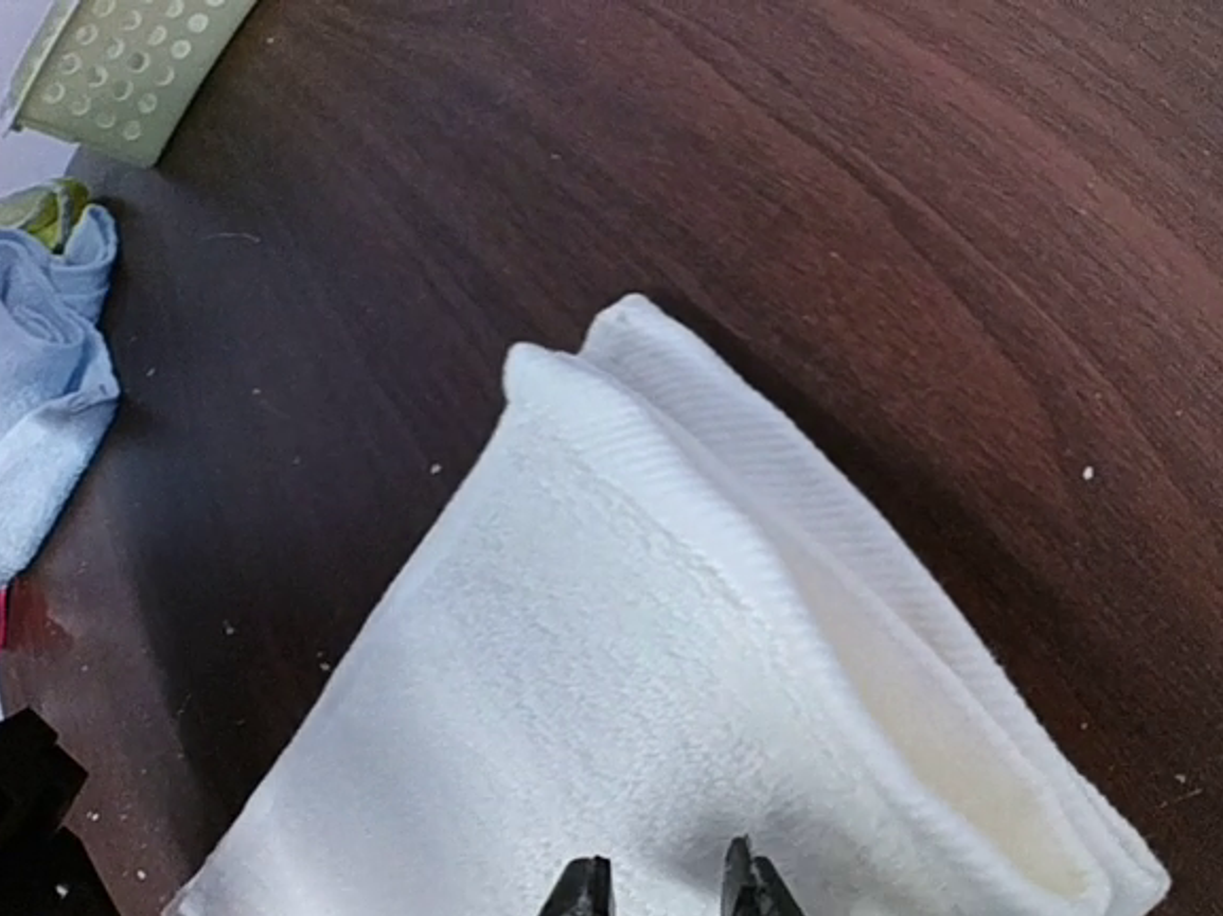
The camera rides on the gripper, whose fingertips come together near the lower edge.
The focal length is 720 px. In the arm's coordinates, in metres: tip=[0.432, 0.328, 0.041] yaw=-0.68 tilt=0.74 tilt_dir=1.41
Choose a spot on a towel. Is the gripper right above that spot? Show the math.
Towel: pixel (658, 645)
Spot straight below the gripper: (715, 856)
Error right in the image ~ -0.008 m
Error up in the image ~ 0.036 m
Image right, in the arm's axes = (cos(yaw), sin(yaw)) = (cos(-0.68), sin(-0.68)) = (0.778, -0.629)
Image up, in the arm's axes = (-sin(yaw), cos(yaw)) = (0.629, 0.778)
Move = error right * image right + error up * image up = -0.008 * (0.778, -0.629) + 0.036 * (0.629, 0.778) = (0.016, 0.033) m
New position = tip + move = (0.432, 0.328) + (0.016, 0.033) = (0.448, 0.361) m
Length of the move = sqrt(0.016**2 + 0.033**2) = 0.037 m
Lined up (within 0.02 m)? 0.037 >= 0.02, so no
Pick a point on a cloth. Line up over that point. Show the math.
Cloth: pixel (41, 376)
Spot straight below the gripper: (715, 856)
Error right in the image ~ -0.300 m
Error up in the image ~ 0.146 m
Image right, in the arm's axes = (cos(yaw), sin(yaw)) = (cos(-0.68), sin(-0.68)) = (0.778, -0.629)
Image up, in the arm's axes = (-sin(yaw), cos(yaw)) = (0.629, 0.778)
Move = error right * image right + error up * image up = -0.300 * (0.778, -0.629) + 0.146 * (0.629, 0.778) = (-0.142, 0.302) m
New position = tip + move = (0.432, 0.328) + (-0.142, 0.302) = (0.290, 0.630) m
Length of the move = sqrt((-0.142)**2 + 0.302**2) = 0.334 m
Lined up to begin with (within 0.02 m)? 0.334 >= 0.02, so no
